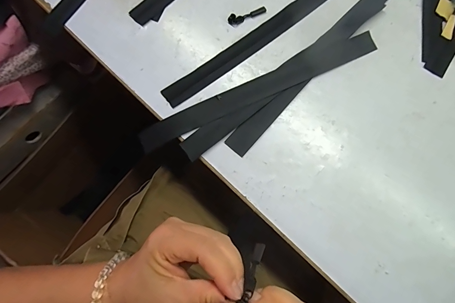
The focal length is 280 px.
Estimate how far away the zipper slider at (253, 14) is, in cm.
41.1
